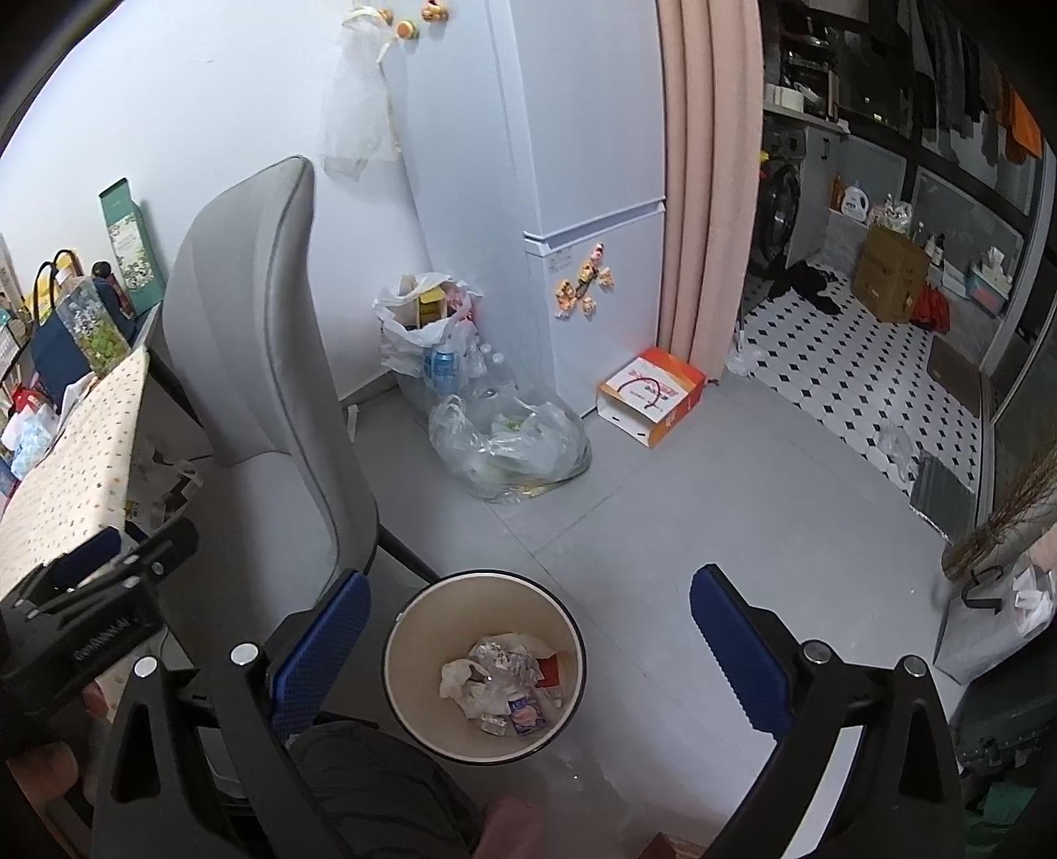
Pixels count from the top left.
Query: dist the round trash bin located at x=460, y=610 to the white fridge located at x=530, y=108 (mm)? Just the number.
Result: 828
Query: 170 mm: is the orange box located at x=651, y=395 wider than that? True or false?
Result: true
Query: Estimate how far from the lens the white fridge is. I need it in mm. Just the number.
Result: 514
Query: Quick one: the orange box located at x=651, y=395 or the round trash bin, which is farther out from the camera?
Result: orange box
